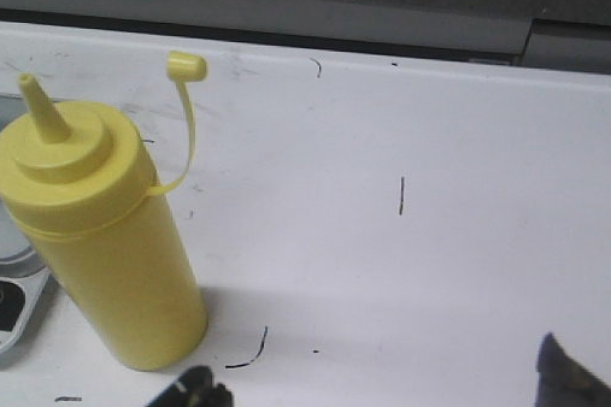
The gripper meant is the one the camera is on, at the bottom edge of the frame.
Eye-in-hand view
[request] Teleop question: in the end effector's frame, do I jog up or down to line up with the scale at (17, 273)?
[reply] Down
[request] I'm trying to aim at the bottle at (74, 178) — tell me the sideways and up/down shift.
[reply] Left by 11.7 cm and up by 1.3 cm
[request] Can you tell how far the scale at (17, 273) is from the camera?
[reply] 36.5 cm
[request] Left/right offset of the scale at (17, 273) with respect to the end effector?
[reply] Left by 21.8 cm
